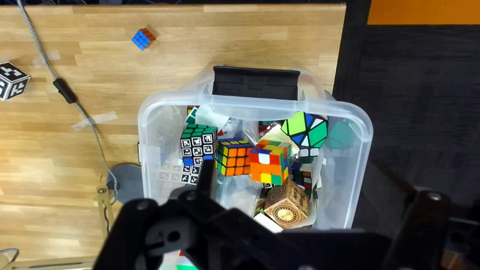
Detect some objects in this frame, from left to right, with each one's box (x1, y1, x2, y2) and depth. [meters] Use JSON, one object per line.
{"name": "stickerless puzzle cube", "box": [132, 28, 156, 51], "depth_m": 0.547}
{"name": "clear plastic bin", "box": [138, 66, 373, 230], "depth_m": 0.400}
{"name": "black rubik's cube", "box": [180, 124, 218, 166], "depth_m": 0.463}
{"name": "black rubik's cube", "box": [180, 166, 201, 185], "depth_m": 0.532}
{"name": "stickerless puzzle cube", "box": [216, 138, 254, 176], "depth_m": 0.493}
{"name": "stickerless puzzle cube", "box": [250, 140, 291, 184], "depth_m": 0.462}
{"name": "stickerless puzzle cube", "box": [281, 112, 328, 157], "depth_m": 0.445}
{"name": "black rubik's cube", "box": [288, 162, 313, 195], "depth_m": 0.582}

